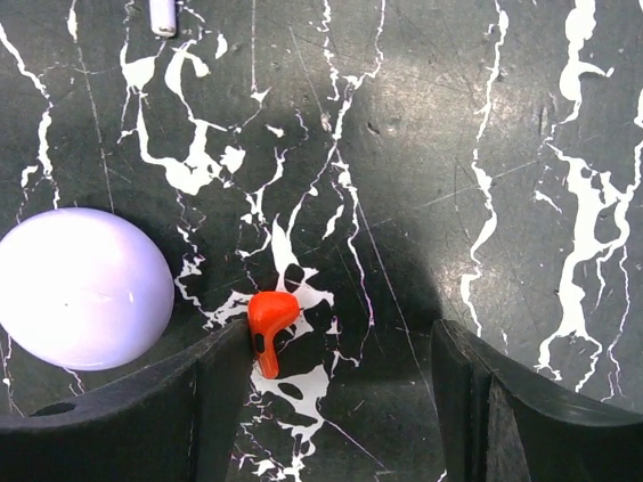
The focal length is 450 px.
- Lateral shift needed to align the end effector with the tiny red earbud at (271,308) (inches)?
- The arm's lateral step to align the jaws with the tiny red earbud at (271,308) is 0.8 inches left.
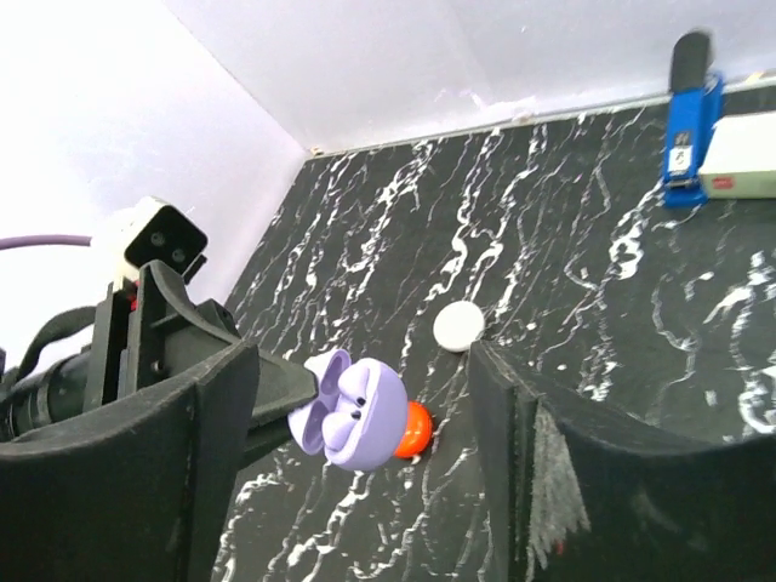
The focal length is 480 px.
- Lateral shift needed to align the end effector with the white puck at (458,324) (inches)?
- The arm's lateral step to align the jaws with the white puck at (458,324) is 3.0 inches right.
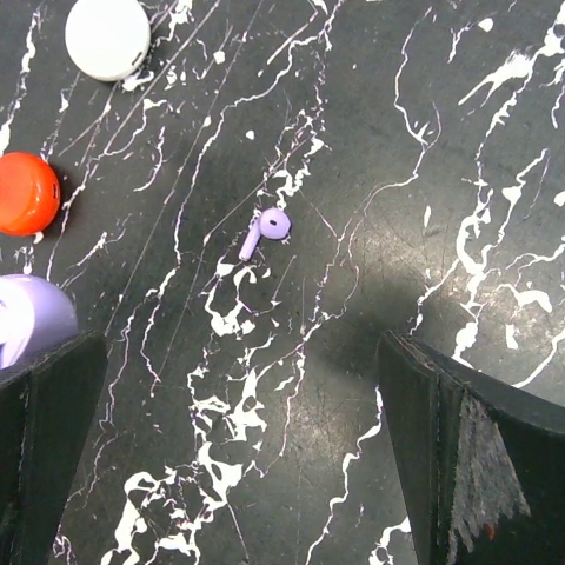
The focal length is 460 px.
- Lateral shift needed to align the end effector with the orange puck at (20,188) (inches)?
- The arm's lateral step to align the jaws with the orange puck at (20,188) is 5.2 inches left.
